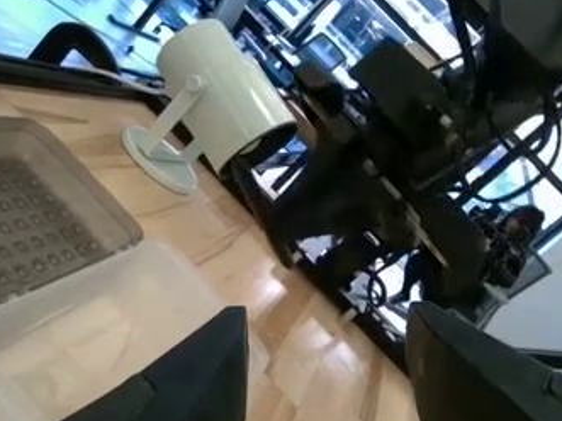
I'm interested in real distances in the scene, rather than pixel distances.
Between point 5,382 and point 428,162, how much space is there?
0.838 ft

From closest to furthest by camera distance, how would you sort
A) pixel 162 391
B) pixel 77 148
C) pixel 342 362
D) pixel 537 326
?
1. pixel 162 391
2. pixel 77 148
3. pixel 342 362
4. pixel 537 326

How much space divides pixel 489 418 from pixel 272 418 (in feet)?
1.289

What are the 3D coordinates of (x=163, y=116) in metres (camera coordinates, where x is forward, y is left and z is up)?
(0.600, 0.126, 0.101)

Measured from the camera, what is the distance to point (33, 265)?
0.356 m

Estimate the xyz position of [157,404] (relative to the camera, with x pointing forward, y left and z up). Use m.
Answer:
(0.065, 0.015, -0.023)

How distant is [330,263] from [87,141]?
360mm

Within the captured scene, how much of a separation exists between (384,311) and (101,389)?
52.8 centimetres

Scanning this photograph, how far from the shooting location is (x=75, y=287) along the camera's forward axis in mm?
331

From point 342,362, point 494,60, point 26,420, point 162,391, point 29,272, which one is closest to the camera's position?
point 162,391

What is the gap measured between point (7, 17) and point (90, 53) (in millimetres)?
2776

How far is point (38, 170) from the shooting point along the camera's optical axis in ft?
1.442

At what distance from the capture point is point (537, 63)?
287mm

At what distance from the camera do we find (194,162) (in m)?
0.751

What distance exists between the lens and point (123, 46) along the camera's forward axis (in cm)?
385.2

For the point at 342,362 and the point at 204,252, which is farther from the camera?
the point at 342,362

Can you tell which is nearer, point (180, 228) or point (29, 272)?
point (29, 272)

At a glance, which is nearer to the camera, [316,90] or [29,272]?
[29,272]

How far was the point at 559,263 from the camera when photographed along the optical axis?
3838mm

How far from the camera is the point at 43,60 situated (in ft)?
2.211

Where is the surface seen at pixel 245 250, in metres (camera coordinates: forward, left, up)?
(0.658, 0.042, -0.048)

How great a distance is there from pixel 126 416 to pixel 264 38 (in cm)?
427.4

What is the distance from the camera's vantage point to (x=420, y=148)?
0.332m
